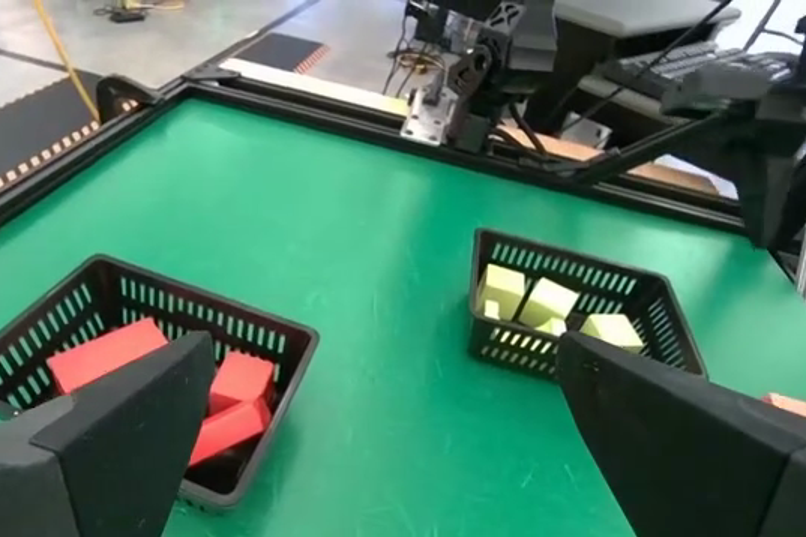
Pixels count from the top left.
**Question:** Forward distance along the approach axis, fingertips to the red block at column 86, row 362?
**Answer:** 14.7 cm.

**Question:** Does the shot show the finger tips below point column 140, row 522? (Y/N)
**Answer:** N.

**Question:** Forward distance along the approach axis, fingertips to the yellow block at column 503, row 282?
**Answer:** 27.0 cm.

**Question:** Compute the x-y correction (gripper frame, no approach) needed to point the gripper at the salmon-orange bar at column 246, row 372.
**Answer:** Left by 6.5 cm, down by 9.8 cm.

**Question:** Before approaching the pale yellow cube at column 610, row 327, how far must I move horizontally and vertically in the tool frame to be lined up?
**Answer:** Right by 19.4 cm, down by 10.6 cm.

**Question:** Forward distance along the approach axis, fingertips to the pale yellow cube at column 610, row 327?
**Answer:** 23.3 cm.

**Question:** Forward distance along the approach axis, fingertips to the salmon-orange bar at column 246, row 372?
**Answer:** 15.6 cm.

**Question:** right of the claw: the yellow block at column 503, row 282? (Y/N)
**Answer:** Y.

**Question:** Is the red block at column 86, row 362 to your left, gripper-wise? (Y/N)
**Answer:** Y.

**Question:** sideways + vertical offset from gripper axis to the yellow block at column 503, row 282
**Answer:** Right by 12.2 cm, down by 8.4 cm.

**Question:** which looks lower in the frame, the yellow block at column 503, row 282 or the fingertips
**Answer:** The fingertips.

